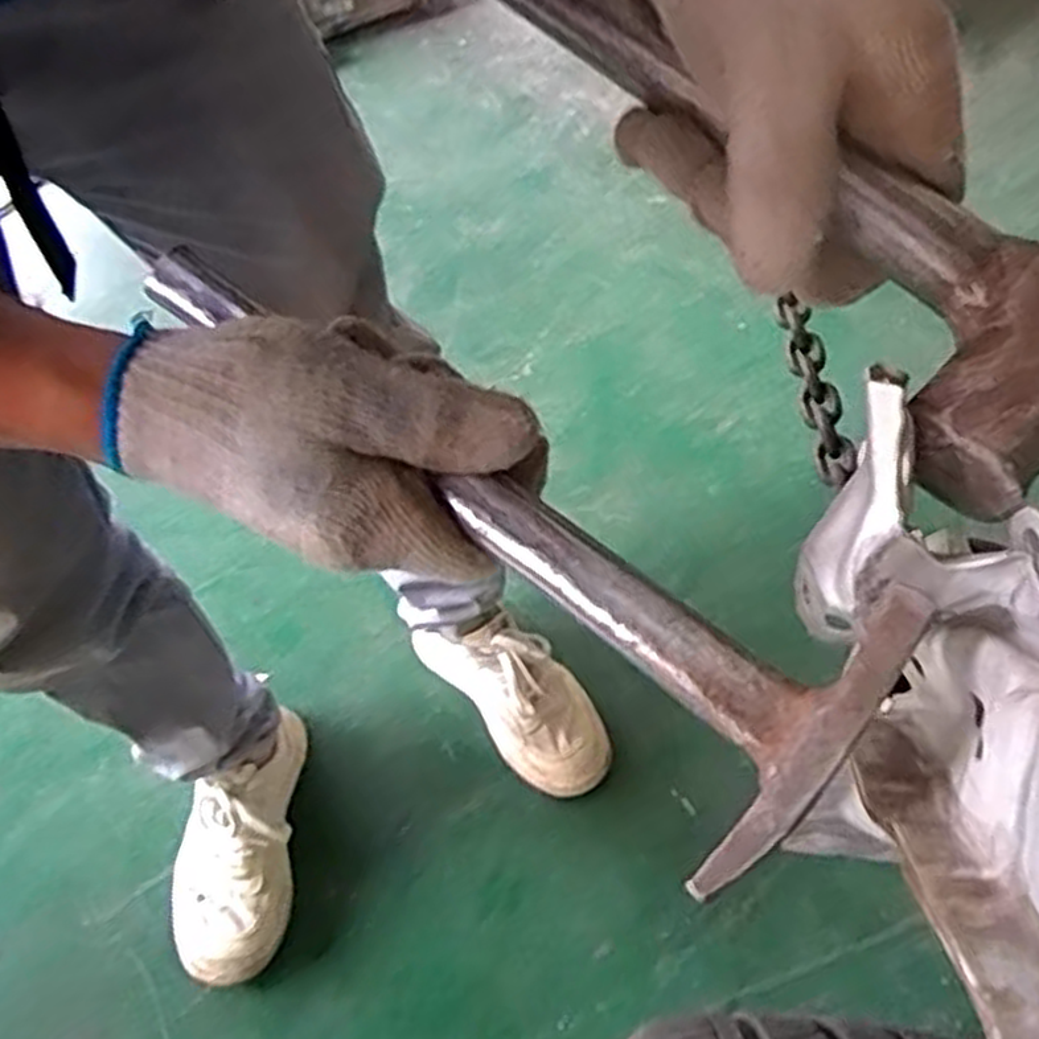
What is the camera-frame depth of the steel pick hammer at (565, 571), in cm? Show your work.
Edge pixels: (170, 251), (736, 881)
Physical span across the view: about 27.3 cm
Span in the image = sqrt((736 - 170)^2 + (881 - 251)^2) = 847 px
Focal length: about 960 px
Depth = focal length * physical span / span in the image = 960 * 27.3 / 847 = 30.9 cm
